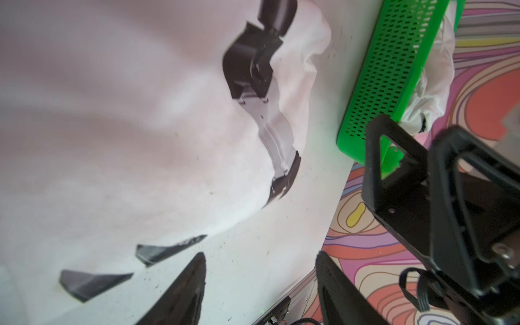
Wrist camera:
> How much lateral travel brings the tool tip in line with the green basket @ (410, 19), in mm? Answer in a sentence.
Lining my fingers up with the green basket @ (410, 19) takes a sideways move of 240mm to the right.
> Should the hand be moved left or right to match up with the cloth @ (425, 110)? Answer in a sentence.
The lateral correction needed for the cloth @ (425, 110) is to the right.
